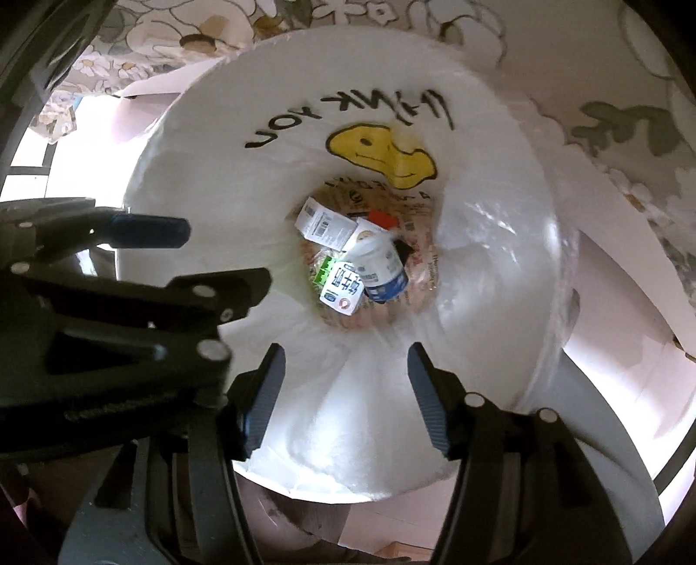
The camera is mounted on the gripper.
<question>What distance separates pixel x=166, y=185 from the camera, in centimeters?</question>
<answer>About 14.8 cm.</answer>
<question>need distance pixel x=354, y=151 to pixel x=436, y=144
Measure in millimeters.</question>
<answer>roughly 104 mm</answer>
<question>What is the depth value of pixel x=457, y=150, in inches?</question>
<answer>Its depth is about 4.6 in.</answer>
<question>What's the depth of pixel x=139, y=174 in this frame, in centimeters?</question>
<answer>12.4 cm.</answer>
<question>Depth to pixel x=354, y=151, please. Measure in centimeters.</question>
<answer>It's roughly 22.3 cm from the lens.</answer>
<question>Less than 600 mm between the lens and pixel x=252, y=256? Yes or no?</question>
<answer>Yes</answer>
